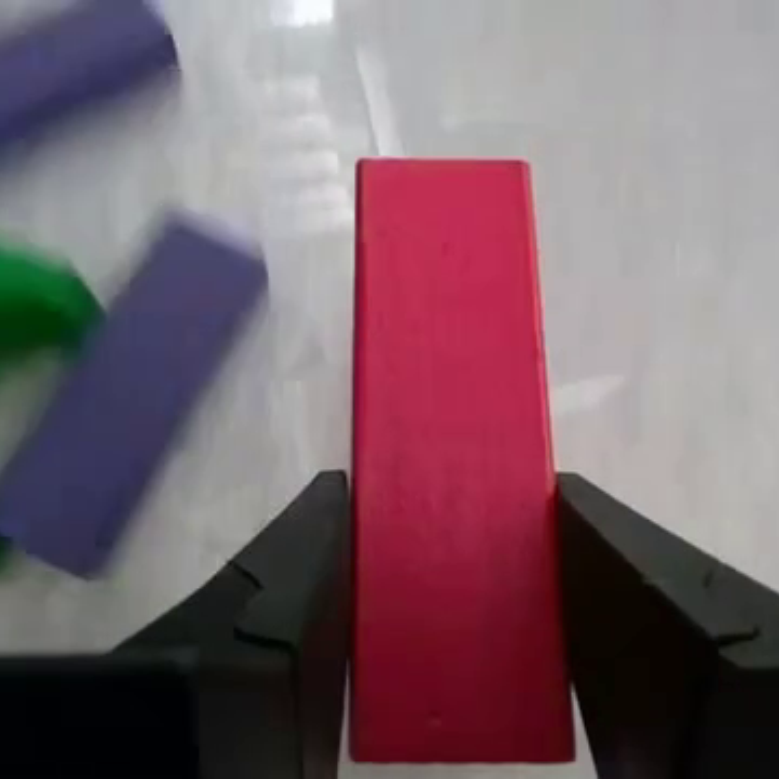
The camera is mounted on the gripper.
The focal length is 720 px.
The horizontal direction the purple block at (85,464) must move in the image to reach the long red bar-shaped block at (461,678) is right.
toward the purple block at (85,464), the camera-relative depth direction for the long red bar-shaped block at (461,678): farther
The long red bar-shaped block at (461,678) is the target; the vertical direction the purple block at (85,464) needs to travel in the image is down.
